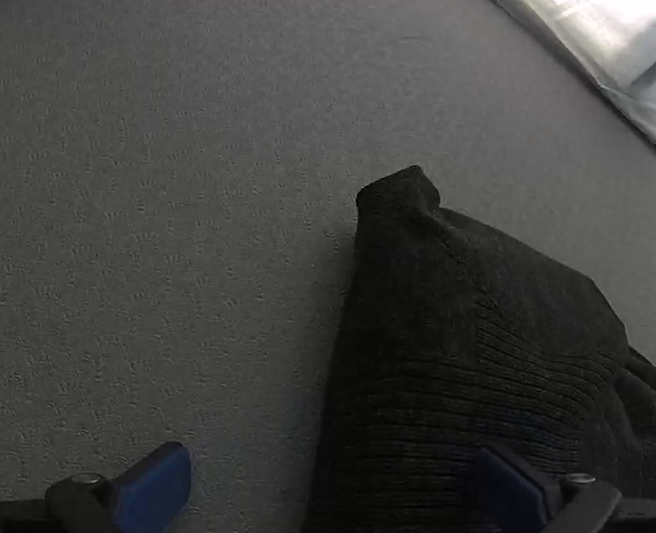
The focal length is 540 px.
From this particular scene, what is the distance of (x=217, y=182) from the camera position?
208 millimetres

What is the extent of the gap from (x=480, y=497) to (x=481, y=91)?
0.273 m

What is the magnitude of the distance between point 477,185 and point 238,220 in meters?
0.139

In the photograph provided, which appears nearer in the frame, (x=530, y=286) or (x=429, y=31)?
(x=530, y=286)

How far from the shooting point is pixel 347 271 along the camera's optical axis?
0.705ft

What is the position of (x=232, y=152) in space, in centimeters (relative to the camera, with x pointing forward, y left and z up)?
(21.9, 3.9, 4.7)

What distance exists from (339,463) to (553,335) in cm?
8.9

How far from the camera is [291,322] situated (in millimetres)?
193

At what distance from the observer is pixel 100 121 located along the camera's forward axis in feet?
0.652

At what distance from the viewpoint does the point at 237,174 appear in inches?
8.44

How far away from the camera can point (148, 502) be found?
0.110 metres

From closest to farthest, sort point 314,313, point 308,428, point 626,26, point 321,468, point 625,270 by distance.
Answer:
1. point 321,468
2. point 308,428
3. point 314,313
4. point 625,270
5. point 626,26

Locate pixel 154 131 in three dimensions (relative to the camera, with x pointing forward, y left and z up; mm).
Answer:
(207, 69, 55)

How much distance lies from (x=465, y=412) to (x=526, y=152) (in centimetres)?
22.6

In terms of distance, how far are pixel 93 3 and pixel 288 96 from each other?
110 millimetres

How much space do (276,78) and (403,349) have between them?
15.8 centimetres

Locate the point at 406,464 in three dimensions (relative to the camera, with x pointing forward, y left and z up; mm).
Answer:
(143, -22, -54)

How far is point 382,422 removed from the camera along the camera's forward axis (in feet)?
0.484

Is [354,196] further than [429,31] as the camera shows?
No

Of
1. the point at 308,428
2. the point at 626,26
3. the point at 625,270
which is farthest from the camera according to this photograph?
the point at 626,26

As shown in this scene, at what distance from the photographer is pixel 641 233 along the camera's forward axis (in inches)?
13.94

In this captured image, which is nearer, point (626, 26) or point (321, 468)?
point (321, 468)

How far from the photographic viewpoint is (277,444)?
0.169m
